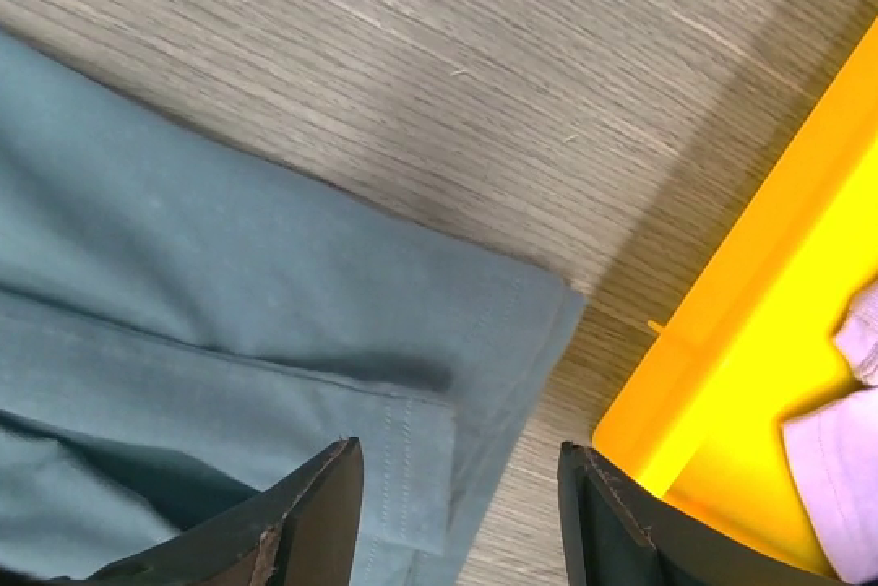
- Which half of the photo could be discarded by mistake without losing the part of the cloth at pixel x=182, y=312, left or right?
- Right
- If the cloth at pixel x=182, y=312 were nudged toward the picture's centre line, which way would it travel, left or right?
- Right
